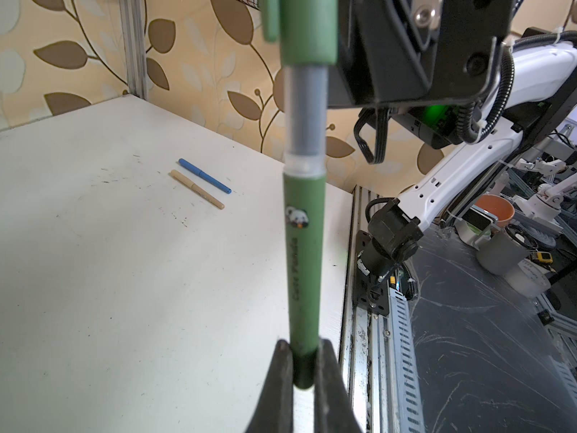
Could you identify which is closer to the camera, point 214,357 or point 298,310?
point 298,310

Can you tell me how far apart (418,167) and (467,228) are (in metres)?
0.225

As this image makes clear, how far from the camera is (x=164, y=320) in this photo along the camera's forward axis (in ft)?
1.090

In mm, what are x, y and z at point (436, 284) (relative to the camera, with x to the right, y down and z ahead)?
(337, 143, 524)

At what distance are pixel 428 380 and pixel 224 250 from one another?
0.387 m

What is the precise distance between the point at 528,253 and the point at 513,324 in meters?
0.178

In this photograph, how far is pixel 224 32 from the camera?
0.633 metres

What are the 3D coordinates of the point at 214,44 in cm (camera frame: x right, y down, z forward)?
(-19.5, -42.7, 65.4)

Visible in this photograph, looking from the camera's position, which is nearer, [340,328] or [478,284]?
[340,328]

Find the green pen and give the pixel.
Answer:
(303, 262)

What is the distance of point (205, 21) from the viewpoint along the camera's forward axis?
0.633 metres

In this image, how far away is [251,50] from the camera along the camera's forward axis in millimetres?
637

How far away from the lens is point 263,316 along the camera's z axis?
1.222 feet

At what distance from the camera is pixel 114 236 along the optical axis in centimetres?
39.8

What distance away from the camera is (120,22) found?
25.61 inches

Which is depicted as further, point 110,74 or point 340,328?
point 110,74

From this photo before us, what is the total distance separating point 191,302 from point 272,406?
13.02 inches

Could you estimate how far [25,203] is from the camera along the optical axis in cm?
39.8
